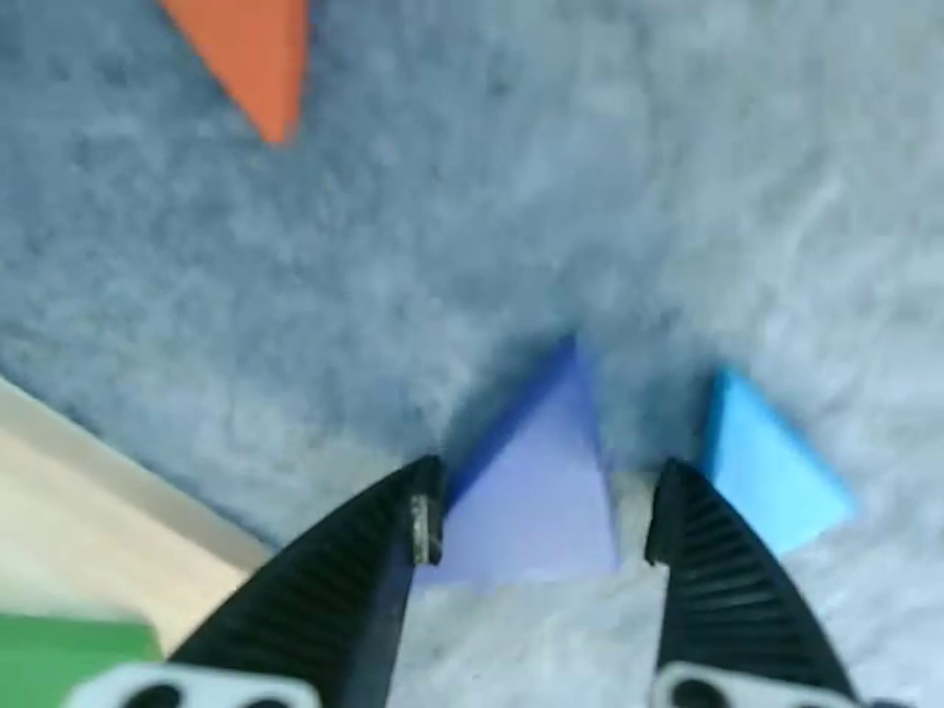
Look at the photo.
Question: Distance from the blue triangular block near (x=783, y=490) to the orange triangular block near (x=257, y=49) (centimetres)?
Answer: 10.5 centimetres

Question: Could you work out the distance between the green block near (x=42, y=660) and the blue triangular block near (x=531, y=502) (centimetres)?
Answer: 11.3 centimetres

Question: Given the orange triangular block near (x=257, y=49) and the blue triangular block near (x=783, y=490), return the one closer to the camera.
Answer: The orange triangular block

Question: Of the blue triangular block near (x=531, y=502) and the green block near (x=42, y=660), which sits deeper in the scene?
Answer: The green block

